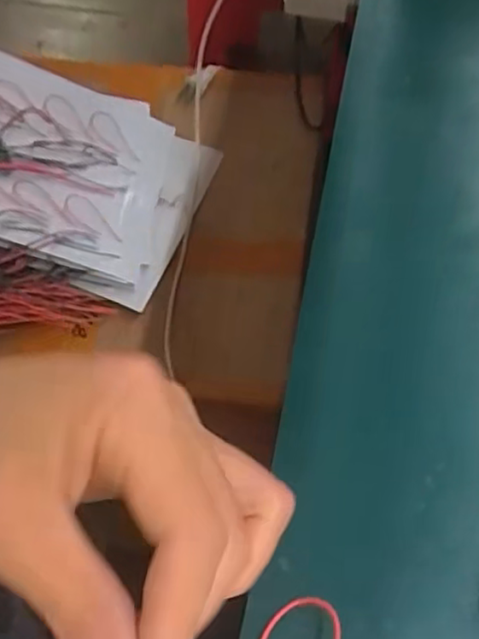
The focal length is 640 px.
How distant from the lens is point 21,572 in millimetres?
145

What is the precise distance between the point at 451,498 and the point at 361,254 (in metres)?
0.12

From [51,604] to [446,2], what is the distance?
35.5cm

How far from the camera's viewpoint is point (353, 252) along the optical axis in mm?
283

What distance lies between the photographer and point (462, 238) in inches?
11.19

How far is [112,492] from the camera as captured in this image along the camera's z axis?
0.15 meters

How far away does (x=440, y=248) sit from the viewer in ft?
0.92

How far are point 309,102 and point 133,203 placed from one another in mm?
233

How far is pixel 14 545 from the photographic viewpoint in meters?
0.15

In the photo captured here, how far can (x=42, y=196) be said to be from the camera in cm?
65.1

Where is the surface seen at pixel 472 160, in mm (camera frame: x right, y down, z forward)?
(110, -70, 312)

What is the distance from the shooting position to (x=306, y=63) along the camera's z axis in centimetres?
81.6

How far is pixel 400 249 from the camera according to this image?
0.28 metres

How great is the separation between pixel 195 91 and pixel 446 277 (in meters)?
0.59

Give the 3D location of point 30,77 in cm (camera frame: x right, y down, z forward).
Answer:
(-20.8, -23.3, 74.2)

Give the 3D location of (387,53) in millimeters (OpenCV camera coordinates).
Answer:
(76, -126, 347)

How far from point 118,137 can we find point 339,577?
0.63 meters
